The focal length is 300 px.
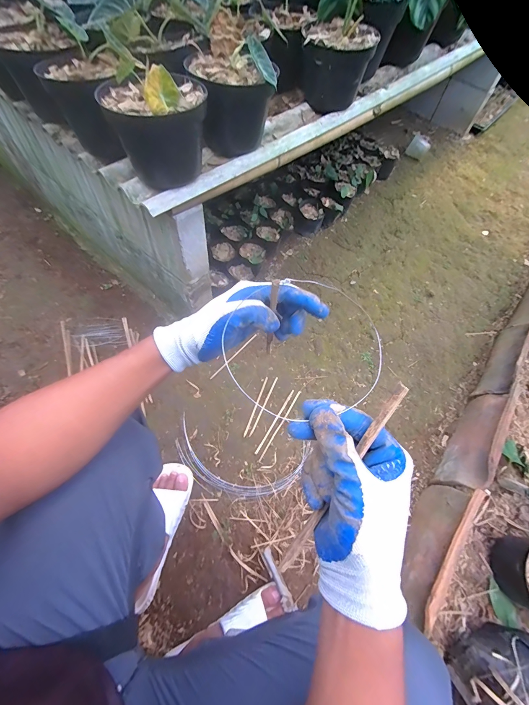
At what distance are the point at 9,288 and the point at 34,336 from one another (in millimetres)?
221

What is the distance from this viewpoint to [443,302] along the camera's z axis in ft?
3.405

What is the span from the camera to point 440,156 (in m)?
1.398

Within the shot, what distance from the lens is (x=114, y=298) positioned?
0.986 m

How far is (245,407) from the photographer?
83.4 centimetres

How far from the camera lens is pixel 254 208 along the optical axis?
101.8cm

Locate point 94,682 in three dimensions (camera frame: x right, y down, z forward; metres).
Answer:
(-0.166, 0.323, 0.297)

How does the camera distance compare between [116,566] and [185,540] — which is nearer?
[116,566]

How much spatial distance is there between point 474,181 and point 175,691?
6.021ft

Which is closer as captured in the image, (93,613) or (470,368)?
(93,613)

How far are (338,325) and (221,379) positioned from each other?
41.1 centimetres

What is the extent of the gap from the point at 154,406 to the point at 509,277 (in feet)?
4.193

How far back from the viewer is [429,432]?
2.719ft

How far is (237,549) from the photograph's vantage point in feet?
2.232

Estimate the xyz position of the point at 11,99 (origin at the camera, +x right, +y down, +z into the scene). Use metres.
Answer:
(-0.580, -0.580, 0.697)

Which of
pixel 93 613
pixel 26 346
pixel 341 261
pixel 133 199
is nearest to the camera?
pixel 93 613

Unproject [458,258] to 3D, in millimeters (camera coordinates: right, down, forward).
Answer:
(726, -352, 1135)

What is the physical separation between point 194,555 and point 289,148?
930 mm

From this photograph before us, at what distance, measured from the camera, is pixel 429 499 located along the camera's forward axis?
69.1 centimetres

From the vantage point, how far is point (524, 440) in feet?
2.401

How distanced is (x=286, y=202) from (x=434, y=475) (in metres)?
0.966

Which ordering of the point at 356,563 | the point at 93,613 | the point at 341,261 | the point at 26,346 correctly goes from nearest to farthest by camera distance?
the point at 356,563 → the point at 93,613 → the point at 26,346 → the point at 341,261

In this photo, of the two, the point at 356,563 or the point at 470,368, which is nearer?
the point at 356,563
